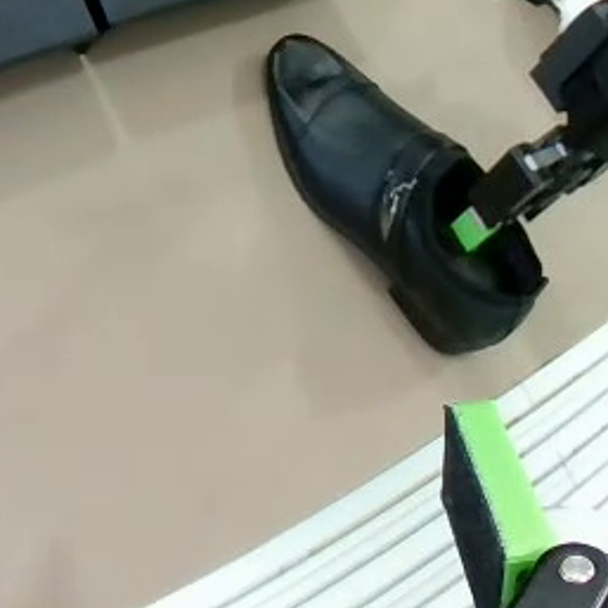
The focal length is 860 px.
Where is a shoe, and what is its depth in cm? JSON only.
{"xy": [386, 180], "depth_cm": 56.8}
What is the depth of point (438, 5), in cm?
73.7
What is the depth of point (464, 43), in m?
0.728
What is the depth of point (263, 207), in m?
0.613
